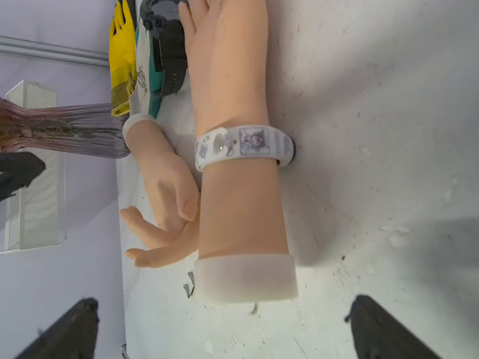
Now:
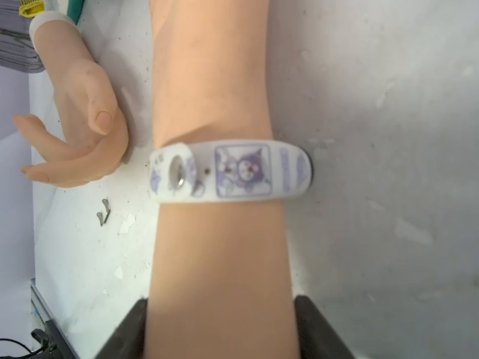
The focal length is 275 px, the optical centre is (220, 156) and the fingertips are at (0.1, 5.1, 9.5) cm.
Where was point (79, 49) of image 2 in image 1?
[162, 143]
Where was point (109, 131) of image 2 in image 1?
[194, 217]
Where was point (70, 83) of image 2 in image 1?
[158, 175]
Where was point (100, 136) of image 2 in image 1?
[186, 221]
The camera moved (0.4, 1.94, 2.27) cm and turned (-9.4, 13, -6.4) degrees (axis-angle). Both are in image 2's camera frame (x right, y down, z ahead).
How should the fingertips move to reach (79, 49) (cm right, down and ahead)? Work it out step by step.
Same point in image 1: (162, 143)
Lens distortion: small, but non-square pixels can throw off triangulation
Depth by eye ≈ 26.5 cm
Right of the camera ≈ -13.6 cm
Down from the camera ≈ -9.6 cm
Offset = (right, down, depth) - fingertips = (-13.6, -9.6, 26.5) - (0.1, 5.1, 9.5) = (-13.7, -14.7, 17.0) cm
Between the fingers? no
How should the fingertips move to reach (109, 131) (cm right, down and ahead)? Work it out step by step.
Same point in image 1: (194, 217)
Lens distortion: small, but non-square pixels can throw off triangulation
Depth by eye ≈ 19.4 cm
Right of the camera ≈ -7.8 cm
Down from the camera ≈ -1.6 cm
Offset = (right, down, depth) - fingertips = (-7.8, -1.6, 19.4) - (0.1, 5.1, 9.5) = (-7.9, -6.7, 9.9) cm
Between the fingers? no
